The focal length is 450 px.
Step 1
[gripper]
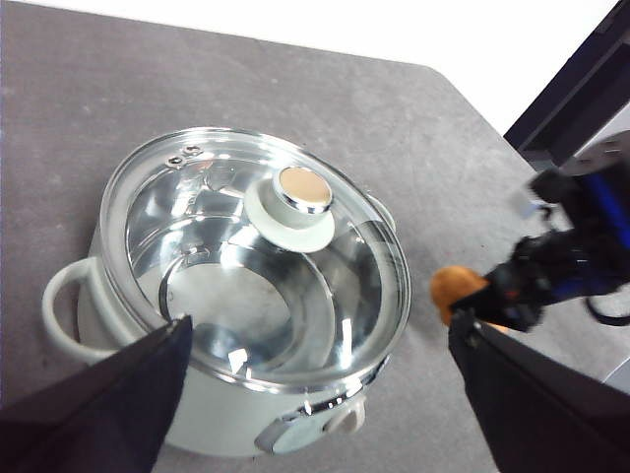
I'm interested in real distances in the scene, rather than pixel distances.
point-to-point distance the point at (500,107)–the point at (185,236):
131.4 centimetres
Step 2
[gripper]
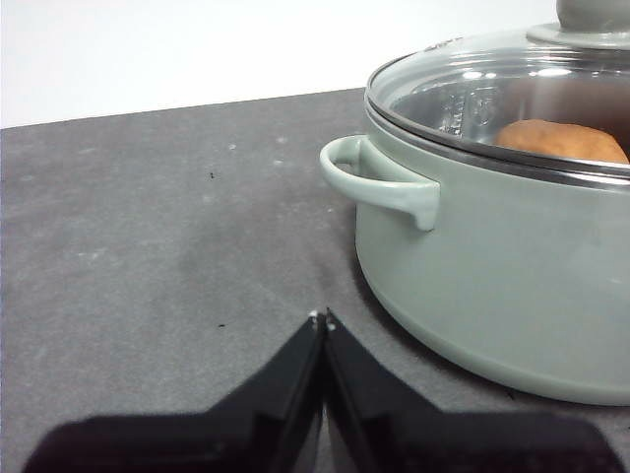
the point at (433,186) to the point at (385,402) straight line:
13.8 centimetres
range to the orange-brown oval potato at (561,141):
27.6 centimetres
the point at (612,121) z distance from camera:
29.5 centimetres
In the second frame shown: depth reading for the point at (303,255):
36.7 centimetres
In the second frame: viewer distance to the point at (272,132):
60.5 centimetres
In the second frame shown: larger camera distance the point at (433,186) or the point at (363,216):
the point at (363,216)
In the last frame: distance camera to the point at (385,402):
8.2 centimetres
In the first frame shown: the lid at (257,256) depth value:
44.0 centimetres
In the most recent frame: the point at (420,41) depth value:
76.8 centimetres
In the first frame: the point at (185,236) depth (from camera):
40.6 centimetres
